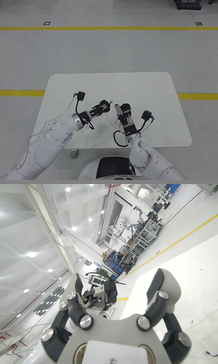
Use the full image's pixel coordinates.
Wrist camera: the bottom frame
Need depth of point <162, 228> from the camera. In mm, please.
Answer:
3846 mm
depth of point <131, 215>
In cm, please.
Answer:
494.9 cm
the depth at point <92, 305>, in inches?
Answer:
7.1 in
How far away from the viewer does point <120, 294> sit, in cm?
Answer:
313.1 cm
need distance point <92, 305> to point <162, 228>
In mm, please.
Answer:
4861 mm
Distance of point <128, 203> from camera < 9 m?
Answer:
yes
